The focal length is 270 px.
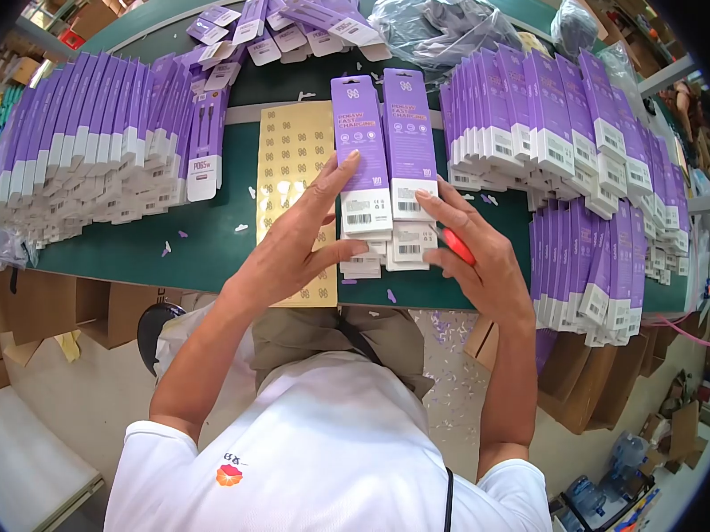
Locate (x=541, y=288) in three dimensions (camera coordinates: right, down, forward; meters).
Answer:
(0.304, 0.032, 0.364)

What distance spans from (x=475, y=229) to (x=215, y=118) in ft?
1.38

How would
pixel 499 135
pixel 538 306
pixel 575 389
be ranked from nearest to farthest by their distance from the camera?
pixel 499 135
pixel 538 306
pixel 575 389

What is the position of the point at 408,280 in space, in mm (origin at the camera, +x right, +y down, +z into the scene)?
(81, 21, 408)

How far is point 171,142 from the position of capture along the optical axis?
0.33 meters

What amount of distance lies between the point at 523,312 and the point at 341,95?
0.33m

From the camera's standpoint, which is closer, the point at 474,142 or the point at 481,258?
the point at 481,258

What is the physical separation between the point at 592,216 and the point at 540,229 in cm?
10.1

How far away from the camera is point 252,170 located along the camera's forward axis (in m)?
0.40

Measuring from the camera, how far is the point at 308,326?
0.53 meters

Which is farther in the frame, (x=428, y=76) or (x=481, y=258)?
(x=428, y=76)

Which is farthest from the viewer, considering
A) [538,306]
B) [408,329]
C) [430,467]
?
[408,329]

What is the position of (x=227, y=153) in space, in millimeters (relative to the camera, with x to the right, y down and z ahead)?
(-213, -195, 399)

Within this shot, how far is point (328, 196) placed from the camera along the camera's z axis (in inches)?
10.33

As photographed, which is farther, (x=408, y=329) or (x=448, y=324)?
(x=448, y=324)

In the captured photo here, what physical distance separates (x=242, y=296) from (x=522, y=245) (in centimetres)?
43.6

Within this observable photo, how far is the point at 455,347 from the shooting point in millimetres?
1152

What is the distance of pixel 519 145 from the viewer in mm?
265

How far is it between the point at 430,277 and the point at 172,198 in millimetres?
438

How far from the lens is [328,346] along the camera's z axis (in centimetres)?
52.8

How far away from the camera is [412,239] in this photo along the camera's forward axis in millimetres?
297

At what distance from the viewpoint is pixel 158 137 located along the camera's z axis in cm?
28.8

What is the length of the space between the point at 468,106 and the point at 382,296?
319 mm
